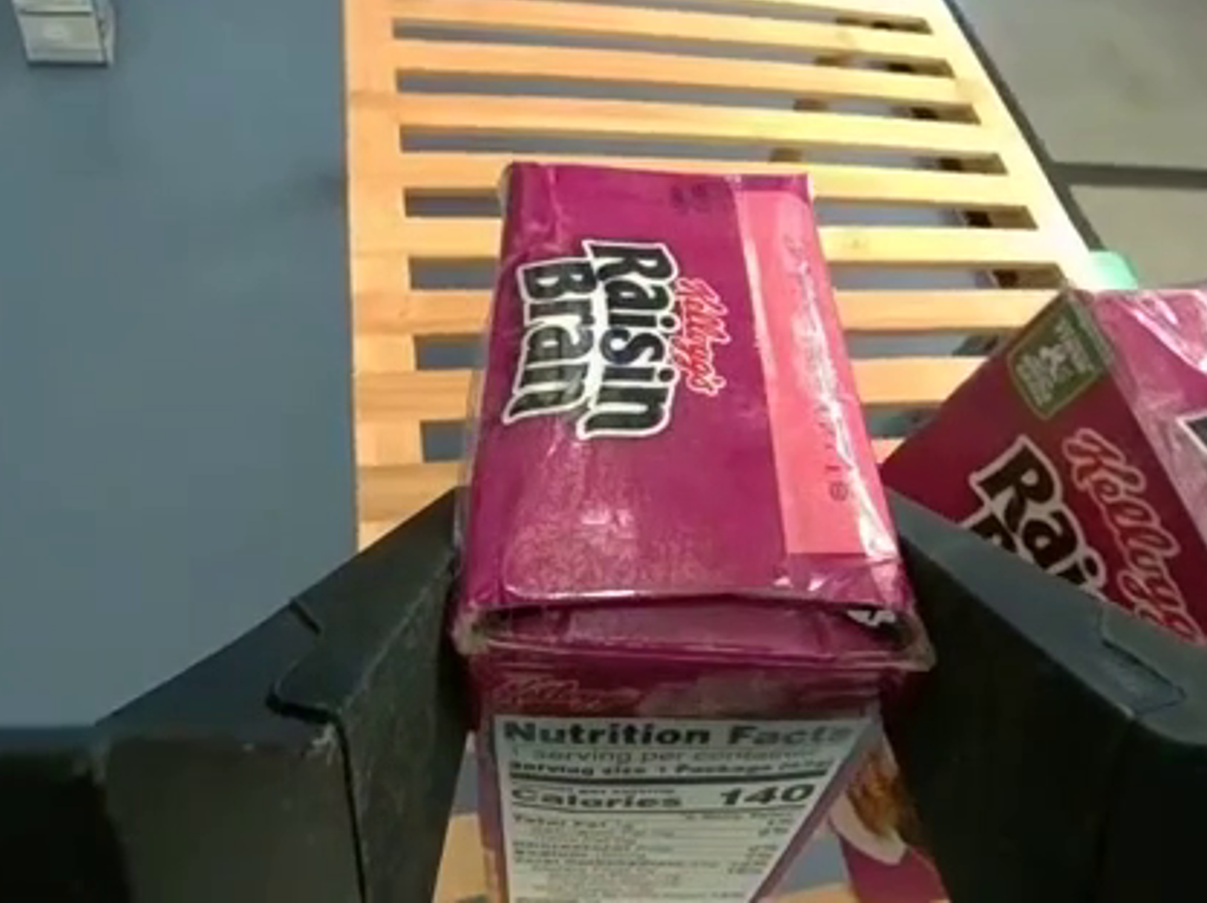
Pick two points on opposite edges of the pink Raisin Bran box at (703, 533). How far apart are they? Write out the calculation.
Physical size ≈ 4.0 cm
Edges: (464, 533), (890, 533)
Size in pixels = 890 − 464 = 426 px
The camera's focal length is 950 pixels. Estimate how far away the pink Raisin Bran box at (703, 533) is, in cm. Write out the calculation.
Depth = focal length × physical size / size in pixels = 950 × 4.0 / 426 = 8.9 cm
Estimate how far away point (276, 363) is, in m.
0.436
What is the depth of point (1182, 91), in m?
2.461
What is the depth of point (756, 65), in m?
0.361
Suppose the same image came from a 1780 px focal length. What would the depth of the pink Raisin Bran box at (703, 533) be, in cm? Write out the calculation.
Depth = focal length × physical size / size in pixels = 1780 × 4.0 / 426 = 16.7 cm
